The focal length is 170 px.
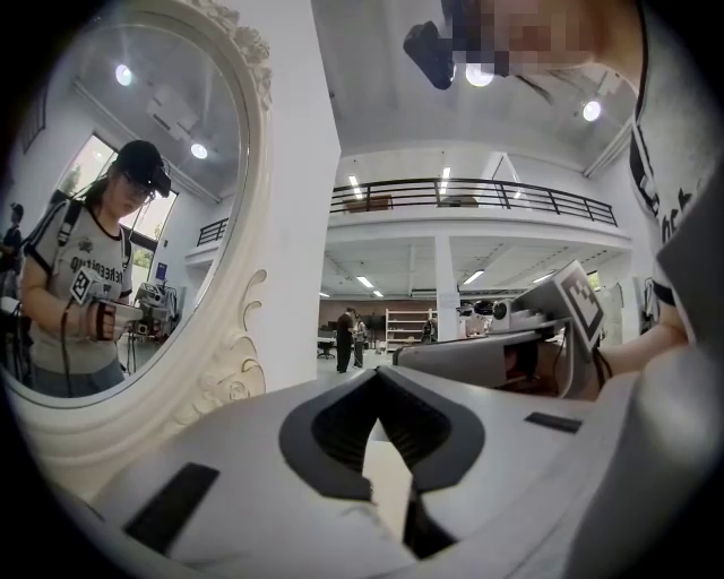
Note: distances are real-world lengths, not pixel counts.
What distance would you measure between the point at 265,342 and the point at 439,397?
396 millimetres

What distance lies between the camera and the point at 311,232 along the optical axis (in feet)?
1.852

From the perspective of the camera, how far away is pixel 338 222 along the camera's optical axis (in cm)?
240.2

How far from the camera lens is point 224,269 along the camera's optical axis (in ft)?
0.740

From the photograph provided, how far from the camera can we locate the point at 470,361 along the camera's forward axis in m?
0.095

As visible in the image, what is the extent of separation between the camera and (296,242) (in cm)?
47.6

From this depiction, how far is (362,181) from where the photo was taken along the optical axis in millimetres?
3490

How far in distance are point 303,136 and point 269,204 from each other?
1.066ft

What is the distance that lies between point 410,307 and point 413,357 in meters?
4.055

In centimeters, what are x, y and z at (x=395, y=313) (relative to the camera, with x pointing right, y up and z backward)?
(60.2, -63.3, -403.1)

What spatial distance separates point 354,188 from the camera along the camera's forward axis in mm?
2775

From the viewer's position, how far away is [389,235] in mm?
2315

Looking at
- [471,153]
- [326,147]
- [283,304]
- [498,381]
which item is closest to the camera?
[498,381]

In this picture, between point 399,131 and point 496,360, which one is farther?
point 399,131

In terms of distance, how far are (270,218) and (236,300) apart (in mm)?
221

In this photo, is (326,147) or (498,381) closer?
(498,381)

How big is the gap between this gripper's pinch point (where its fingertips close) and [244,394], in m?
0.290

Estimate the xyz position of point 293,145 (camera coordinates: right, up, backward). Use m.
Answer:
(-0.231, 0.428, -0.398)

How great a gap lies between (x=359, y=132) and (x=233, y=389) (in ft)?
12.118

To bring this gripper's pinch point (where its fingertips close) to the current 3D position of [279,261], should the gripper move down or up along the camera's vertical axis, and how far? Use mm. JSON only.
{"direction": "up", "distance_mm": 120}

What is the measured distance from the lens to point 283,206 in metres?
0.399

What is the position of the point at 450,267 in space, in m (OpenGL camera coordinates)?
(1.066, 0.267, -2.127)

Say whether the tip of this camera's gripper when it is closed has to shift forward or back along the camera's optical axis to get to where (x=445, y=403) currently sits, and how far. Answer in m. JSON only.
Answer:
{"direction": "back", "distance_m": 0.051}

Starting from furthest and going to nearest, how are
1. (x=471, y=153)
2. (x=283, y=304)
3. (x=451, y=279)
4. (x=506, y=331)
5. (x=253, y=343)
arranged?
(x=471, y=153)
(x=451, y=279)
(x=283, y=304)
(x=253, y=343)
(x=506, y=331)

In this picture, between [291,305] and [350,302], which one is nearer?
[291,305]

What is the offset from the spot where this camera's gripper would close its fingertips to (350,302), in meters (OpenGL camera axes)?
(-0.512, -0.323, -4.111)

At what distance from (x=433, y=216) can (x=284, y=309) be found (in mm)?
2304
